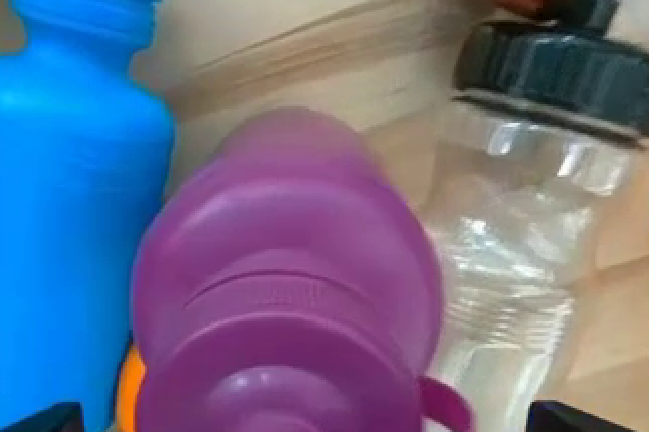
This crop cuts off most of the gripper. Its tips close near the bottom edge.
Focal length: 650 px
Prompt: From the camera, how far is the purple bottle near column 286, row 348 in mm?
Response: 95

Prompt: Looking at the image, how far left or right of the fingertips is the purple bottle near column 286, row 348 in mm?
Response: left 5

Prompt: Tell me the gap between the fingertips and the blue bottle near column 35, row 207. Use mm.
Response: 138

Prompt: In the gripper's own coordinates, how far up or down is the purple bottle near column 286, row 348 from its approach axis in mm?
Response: up 18

